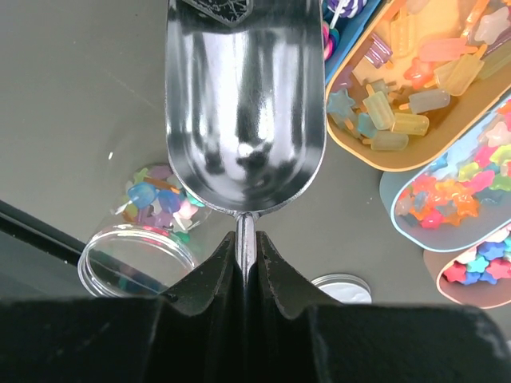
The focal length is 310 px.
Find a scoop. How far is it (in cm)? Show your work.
Position in the image: (245, 81)
Endpoints: (168, 143), (325, 143)
Size in the image = 325 - 168 = 157 px
Actual size ≈ 5.7 cm
Depth = focal length · actual size / size in the image = 310 · 5.7 / 157 = 11.3 cm
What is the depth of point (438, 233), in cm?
29.8
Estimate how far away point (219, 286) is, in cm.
8.2
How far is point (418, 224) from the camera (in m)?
0.295
